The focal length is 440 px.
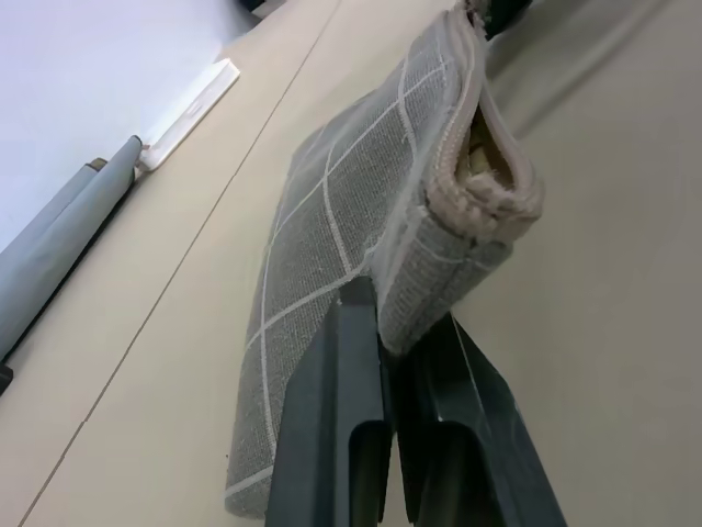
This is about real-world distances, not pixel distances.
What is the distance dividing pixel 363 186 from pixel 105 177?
55.0 centimetres

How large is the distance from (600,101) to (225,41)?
2.917 feet

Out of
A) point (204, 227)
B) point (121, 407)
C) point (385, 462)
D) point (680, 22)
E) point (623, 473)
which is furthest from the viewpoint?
point (204, 227)

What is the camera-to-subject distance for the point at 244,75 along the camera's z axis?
0.70 metres

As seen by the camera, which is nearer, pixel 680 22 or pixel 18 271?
pixel 680 22

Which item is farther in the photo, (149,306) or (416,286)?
(149,306)

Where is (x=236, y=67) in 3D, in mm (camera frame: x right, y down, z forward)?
(-183, -337, 732)

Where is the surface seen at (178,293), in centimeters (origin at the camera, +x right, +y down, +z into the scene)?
(-12.8, 2.2, 33.3)

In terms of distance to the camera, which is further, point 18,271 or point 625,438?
point 18,271

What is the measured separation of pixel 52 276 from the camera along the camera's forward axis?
0.50 metres

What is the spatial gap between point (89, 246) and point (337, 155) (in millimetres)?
580

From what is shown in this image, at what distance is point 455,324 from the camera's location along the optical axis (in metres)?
0.07

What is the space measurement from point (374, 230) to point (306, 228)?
0.03 metres

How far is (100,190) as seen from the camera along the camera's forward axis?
554mm

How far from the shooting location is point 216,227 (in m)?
0.37

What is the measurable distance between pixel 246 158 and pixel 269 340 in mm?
331

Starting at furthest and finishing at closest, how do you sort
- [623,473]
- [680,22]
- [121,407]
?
[121,407], [680,22], [623,473]

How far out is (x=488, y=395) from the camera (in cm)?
6.2

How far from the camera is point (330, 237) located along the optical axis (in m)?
0.13

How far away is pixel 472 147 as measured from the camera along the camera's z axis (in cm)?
7.1

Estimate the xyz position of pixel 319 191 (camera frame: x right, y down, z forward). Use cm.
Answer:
(-0.8, -2.5, 14.7)

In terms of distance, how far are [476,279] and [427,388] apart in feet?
0.06

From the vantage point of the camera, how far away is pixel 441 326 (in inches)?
2.74
